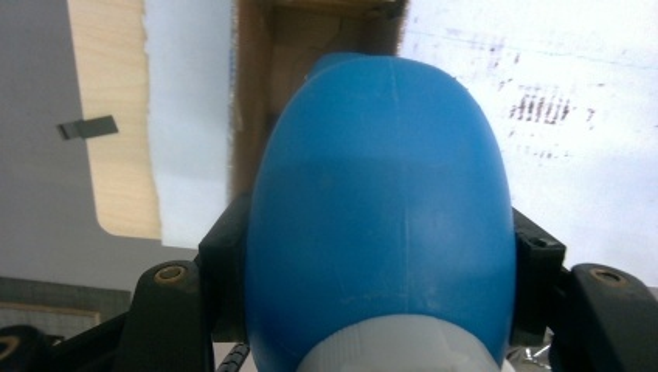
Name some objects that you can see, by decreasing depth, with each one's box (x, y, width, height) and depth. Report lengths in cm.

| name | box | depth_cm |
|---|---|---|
| black tape strip | [57, 116, 61, 24] | 39.7 |
| white paper sheet | [400, 0, 258, 287] | 39.5 |
| light wooden board | [68, 0, 92, 239] | 36.0 |
| white paper sheet | [144, 0, 89, 248] | 35.6 |
| cardboard box | [230, 0, 177, 198] | 35.6 |

